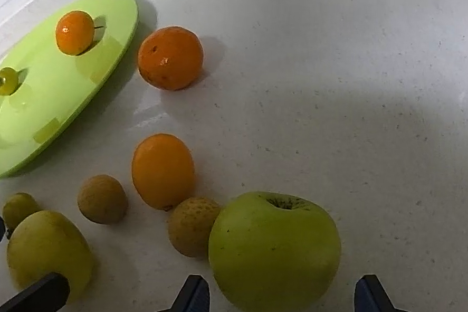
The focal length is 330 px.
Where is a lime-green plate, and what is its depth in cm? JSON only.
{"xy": [13, 142], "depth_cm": 20.3}
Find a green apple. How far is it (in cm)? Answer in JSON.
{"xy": [275, 252], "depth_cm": 10.4}
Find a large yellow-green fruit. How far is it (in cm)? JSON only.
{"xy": [49, 252], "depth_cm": 12.0}
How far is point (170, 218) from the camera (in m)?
0.142
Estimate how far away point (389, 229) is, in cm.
14.7
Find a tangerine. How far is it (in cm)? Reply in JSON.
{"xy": [170, 58], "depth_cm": 17.1}
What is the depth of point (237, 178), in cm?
16.7
